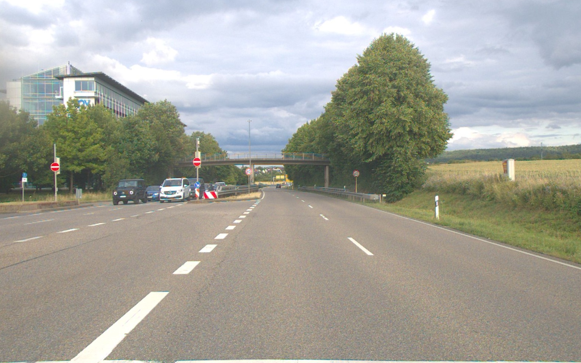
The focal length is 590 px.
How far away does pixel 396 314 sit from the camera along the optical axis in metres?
6.82

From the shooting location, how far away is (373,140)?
47.4 meters

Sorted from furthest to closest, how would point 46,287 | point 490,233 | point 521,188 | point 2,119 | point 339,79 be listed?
1. point 2,119
2. point 339,79
3. point 521,188
4. point 490,233
5. point 46,287

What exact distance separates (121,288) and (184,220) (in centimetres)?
1540

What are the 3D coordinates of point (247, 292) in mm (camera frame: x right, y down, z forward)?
(-596, 1458, 8169)

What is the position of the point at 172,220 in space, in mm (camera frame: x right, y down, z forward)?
(-4718, 1491, 23730)

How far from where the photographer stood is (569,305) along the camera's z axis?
7.48m

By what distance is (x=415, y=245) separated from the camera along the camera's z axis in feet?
47.9

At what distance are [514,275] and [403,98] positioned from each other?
4165cm

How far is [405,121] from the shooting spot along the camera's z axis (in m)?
45.2

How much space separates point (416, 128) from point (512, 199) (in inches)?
797

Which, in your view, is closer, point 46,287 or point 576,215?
point 46,287

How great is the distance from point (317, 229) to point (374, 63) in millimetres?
31098

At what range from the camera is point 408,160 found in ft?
157

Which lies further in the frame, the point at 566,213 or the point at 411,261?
the point at 566,213

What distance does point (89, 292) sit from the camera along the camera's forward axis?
827 centimetres

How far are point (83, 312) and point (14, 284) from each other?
8.33 feet

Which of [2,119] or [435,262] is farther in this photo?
[2,119]

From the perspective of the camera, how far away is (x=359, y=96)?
47903 mm

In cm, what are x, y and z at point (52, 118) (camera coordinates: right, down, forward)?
(-3055, -768, 7598)

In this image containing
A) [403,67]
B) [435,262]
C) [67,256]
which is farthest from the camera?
[403,67]

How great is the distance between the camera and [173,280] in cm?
918

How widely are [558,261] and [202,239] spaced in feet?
28.7
